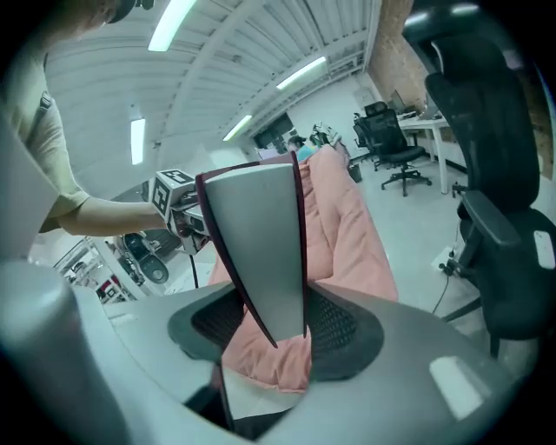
> Which of point (331, 235) or point (188, 259) is the shorter distance from the camera?
[A] point (331, 235)
[B] point (188, 259)
[A] point (331, 235)
> Point (201, 156): more than 20 ft from the lens or not?
[A] Yes
[B] No
[B] No
> Distance from camera to point (229, 149) minus distance to point (261, 106): what is it?
[A] 4.4 ft
[B] 2.9 ft
[B] 2.9 ft
> Between point (177, 185) and point (353, 127), which is nearer the lens?
[A] point (177, 185)
[B] point (353, 127)
[A] point (177, 185)
